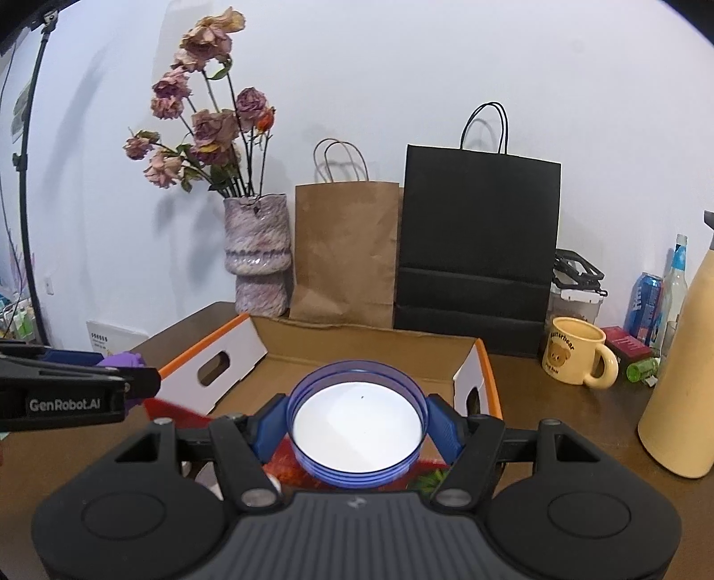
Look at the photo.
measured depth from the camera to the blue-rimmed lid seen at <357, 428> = 139 mm
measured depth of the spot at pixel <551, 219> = 429 mm
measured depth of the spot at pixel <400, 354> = 432 mm
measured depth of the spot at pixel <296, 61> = 521 mm
